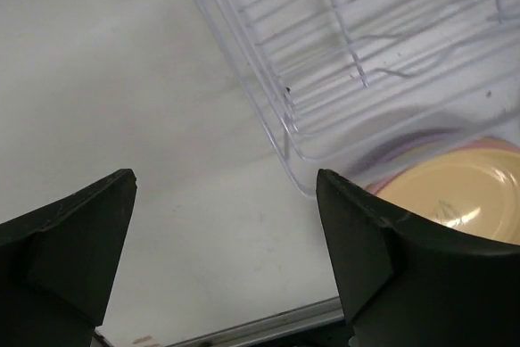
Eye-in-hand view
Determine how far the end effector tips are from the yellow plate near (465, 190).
31.4 cm away.
